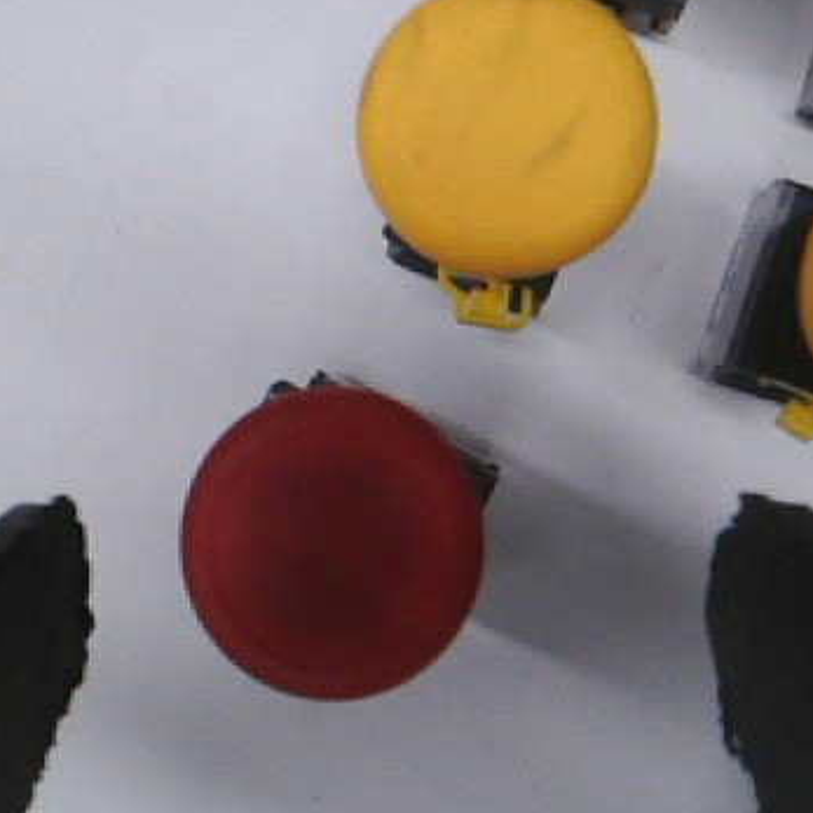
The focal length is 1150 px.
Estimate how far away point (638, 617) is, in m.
0.213
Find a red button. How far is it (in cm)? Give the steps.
Location: (336, 516)
Endpoints: (333, 387), (333, 697)
Size in pixels = 697 - 387 = 310 px
Actual size ≈ 3.8 cm
Distance from the camera = focal length · actual size / size in pixels = 1150 · 3.8 / 310 = 14.1 cm
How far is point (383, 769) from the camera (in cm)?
21.5
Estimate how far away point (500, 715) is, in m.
0.214
